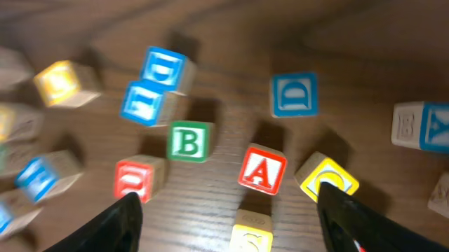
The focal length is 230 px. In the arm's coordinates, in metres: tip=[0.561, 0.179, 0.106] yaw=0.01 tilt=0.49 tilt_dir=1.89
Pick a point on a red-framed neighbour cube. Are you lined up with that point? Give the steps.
Red-framed neighbour cube: pixel (264, 165)
Going straight down, the gripper lands at: (239, 175)
Error right in the image ≈ 0.019 m
Error up in the image ≈ 0.008 m
Image right, in the arm's axes = (cos(yaw), sin(yaw)) = (cos(0.01), sin(0.01)) = (1.000, 0.010)
Image up, in the arm's axes = (-sin(yaw), cos(yaw)) = (-0.010, 1.000)
Move = error right · image right + error up · image up = 0.019 · (1.000, 0.010) + 0.008 · (-0.010, 1.000) = (0.019, 0.008) m
New position = tip + move = (0.561, 0.179) + (0.019, 0.008) = (0.580, 0.187) m
Distance to move = √(0.019² + 0.008²) = 0.021 m
Lined up (within 0.02 m)? 0.021 ≥ 0.02, so no
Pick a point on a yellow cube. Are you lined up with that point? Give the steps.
Yellow cube: pixel (66, 82)
Going straight down, the gripper lands at: (239, 175)
Error right in the image ≈ -0.145 m
Error up in the image ≈ 0.073 m
Image right, in the arm's axes = (cos(yaw), sin(yaw)) = (cos(0.01), sin(0.01)) = (1.000, 0.010)
Image up, in the arm's axes = (-sin(yaw), cos(yaw)) = (-0.010, 1.000)
Move = error right · image right + error up · image up = -0.145 · (1.000, 0.010) + 0.073 · (-0.010, 1.000) = (-0.146, 0.072) m
New position = tip + move = (0.561, 0.179) + (-0.146, 0.072) = (0.415, 0.251) m
Distance to move = √((-0.146)² + 0.072²) = 0.163 m
Lined up (within 0.02 m)? 0.163 ≥ 0.02, so no
